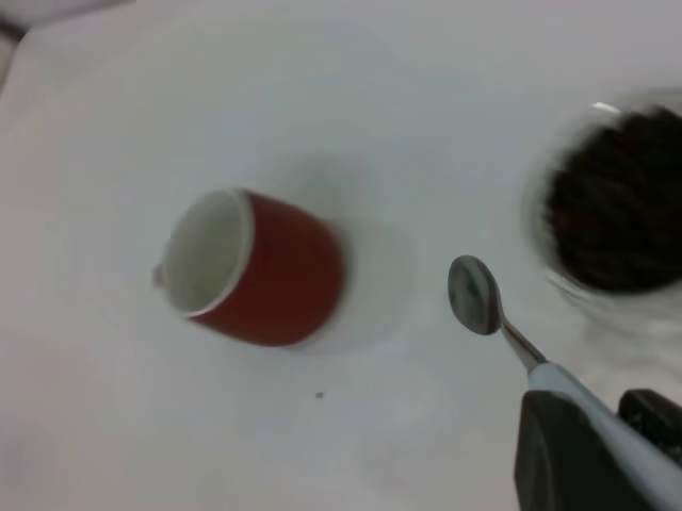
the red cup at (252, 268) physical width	10.9 cm
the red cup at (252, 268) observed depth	35.2 cm
